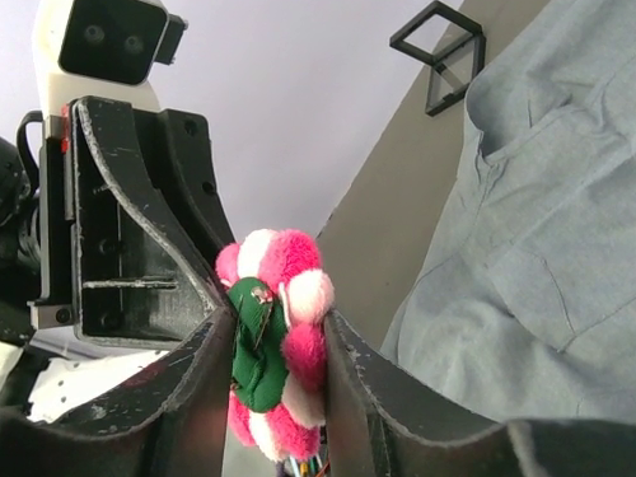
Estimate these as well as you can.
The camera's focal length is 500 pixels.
Say the depth of the spot at pixel (252, 262). In cm, please. Format: JSON

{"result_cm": 15.1}

distance from the spot at pixel (415, 173) to the spot at pixel (168, 288), in cm? Format: JSON

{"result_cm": 40.5}

Is the spot at pixel (347, 244) nearer to the point the photo was taken from than the spot at pixel (536, 290)? Format: JSON

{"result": false}

camera distance: the spot at pixel (168, 288) less than the spot at pixel (415, 173)? Format: JSON

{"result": true}

Depth to the spot at pixel (445, 46), please. In cm, please. Format: JSON

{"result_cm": 58.0}

